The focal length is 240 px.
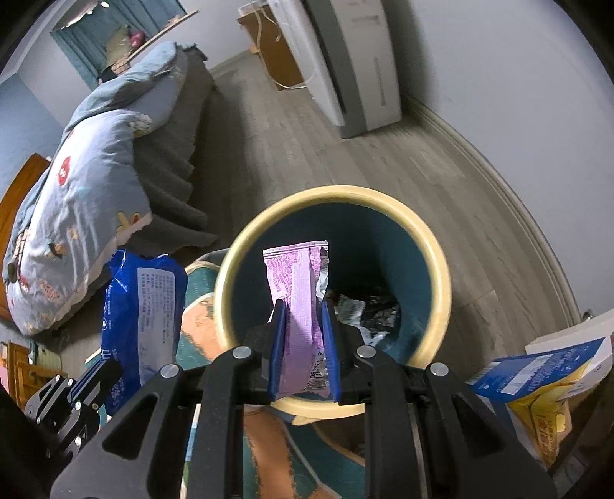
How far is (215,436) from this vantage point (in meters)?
0.039

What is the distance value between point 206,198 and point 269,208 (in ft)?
2.022

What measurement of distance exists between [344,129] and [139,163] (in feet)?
2.000

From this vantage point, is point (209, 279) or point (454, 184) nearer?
point (209, 279)

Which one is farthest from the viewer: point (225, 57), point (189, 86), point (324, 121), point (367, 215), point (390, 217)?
point (225, 57)

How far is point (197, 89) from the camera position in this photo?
102.3 cm

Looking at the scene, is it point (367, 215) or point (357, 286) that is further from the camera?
point (357, 286)

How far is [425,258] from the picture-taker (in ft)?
0.716

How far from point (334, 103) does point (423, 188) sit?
1.162 ft

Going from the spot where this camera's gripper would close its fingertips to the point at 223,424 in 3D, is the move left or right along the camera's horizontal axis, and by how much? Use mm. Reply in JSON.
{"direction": "left", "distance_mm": 21}

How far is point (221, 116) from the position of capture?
45.41 inches

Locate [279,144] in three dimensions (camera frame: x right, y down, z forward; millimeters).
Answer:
(-89, -393, 804)

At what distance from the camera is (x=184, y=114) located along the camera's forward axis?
788 millimetres

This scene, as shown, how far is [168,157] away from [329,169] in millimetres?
493

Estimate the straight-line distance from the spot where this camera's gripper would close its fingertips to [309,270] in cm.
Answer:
2.7

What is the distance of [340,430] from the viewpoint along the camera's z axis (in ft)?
1.163

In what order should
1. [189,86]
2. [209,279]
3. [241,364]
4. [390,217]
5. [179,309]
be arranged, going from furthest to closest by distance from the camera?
[189,86]
[209,279]
[390,217]
[179,309]
[241,364]

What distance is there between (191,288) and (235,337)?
12.8cm

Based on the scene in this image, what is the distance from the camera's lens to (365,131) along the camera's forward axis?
69.0 cm

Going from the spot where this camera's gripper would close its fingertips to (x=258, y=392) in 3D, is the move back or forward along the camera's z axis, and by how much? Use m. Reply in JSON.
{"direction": "back", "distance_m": 0.068}

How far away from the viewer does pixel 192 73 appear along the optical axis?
999mm

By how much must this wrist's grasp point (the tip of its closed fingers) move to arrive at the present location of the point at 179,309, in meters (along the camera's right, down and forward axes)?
(-0.101, 0.010, 0.037)

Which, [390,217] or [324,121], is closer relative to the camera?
[390,217]

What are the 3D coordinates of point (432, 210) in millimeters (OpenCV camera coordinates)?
(312, -100, 506)

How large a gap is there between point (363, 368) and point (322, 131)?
2.746ft

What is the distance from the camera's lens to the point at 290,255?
0.156 m

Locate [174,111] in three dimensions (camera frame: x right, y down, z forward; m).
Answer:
(-0.503, -0.544, 0.692)
